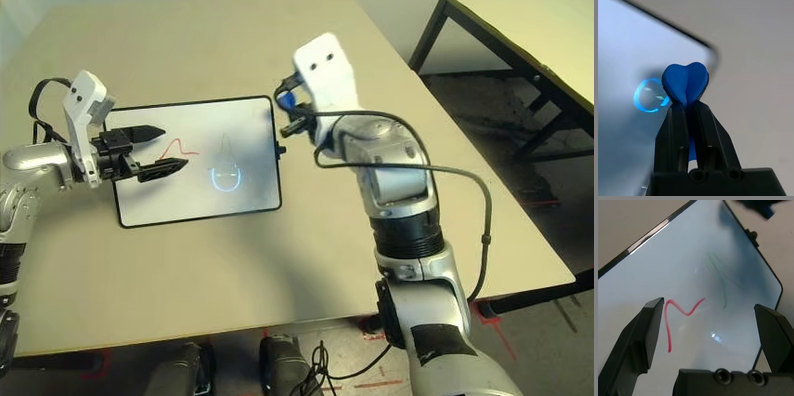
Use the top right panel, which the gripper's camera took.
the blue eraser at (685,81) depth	5.4 inches
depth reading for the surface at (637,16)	8.6 inches
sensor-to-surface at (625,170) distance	7.9 inches
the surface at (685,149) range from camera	3.4 inches
